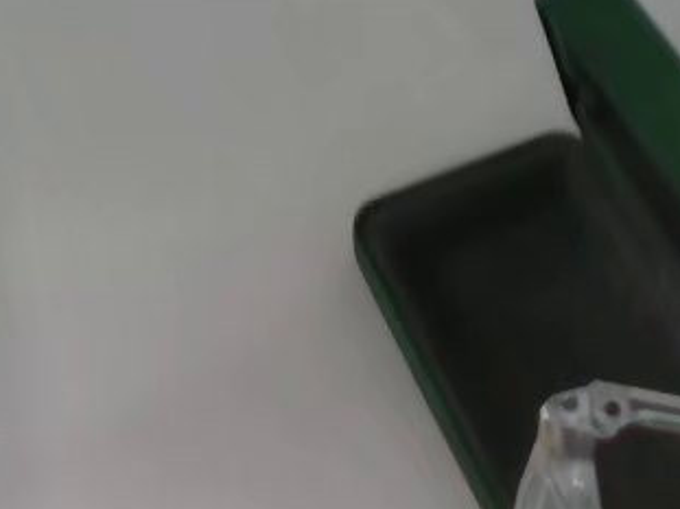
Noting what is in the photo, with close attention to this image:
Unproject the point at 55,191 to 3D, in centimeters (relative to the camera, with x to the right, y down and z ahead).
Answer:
(-7.7, -1.7, 35.3)

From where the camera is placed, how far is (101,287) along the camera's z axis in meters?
0.339

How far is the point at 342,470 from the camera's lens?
31.4cm

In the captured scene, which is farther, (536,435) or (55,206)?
(55,206)

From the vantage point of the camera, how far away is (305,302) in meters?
0.336

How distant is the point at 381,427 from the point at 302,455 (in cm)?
2.0

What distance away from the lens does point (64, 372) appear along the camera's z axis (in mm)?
328

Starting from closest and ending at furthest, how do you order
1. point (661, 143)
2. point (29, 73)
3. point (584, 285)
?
1. point (661, 143)
2. point (584, 285)
3. point (29, 73)

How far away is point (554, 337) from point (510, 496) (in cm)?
4.0

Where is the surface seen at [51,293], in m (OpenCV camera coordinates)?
(-0.074, 0.010, 0.338)

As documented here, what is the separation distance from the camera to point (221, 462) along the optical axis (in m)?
0.315

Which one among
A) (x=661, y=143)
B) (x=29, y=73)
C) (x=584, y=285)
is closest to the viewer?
(x=661, y=143)

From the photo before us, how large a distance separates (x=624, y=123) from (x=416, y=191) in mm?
74

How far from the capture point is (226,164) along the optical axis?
0.356m

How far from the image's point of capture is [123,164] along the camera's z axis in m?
0.357

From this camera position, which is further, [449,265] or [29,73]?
[29,73]

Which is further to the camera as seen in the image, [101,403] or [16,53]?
[16,53]

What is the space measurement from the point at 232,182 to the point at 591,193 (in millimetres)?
94

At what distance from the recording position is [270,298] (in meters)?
0.336

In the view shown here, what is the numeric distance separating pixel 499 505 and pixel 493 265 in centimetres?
5.8

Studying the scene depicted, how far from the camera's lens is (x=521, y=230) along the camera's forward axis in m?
0.325

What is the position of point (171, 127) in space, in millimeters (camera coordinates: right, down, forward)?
(-46, -35, 362)

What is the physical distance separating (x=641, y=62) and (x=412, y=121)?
0.328 feet
